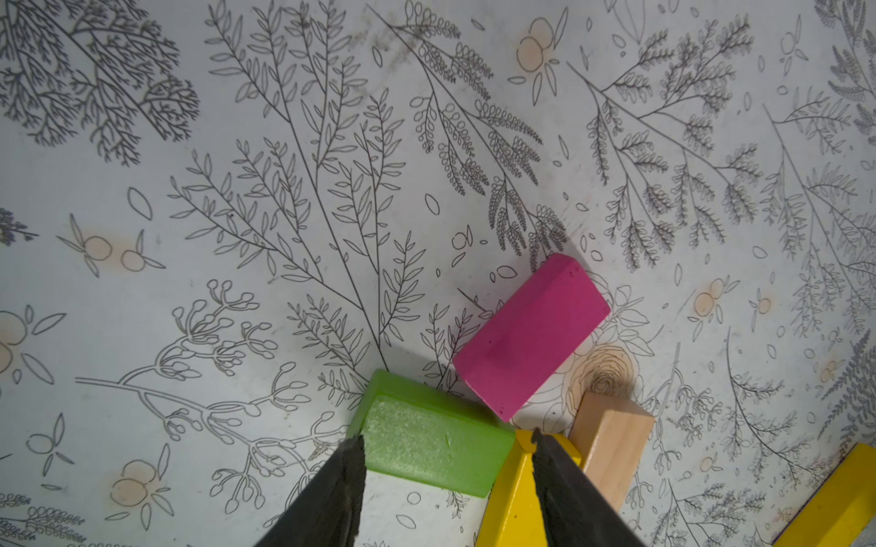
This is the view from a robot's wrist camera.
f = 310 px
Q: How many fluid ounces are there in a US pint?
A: 16 fluid ounces
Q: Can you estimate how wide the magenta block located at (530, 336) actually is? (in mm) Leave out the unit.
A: 32
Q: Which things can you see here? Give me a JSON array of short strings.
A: ["green block", "magenta block", "yellow blocks", "tan block", "black gripper fingers", "white surface with a leafy pattern"]
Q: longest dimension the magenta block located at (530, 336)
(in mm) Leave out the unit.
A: 60
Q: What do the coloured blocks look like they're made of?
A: Painted wood, it seems
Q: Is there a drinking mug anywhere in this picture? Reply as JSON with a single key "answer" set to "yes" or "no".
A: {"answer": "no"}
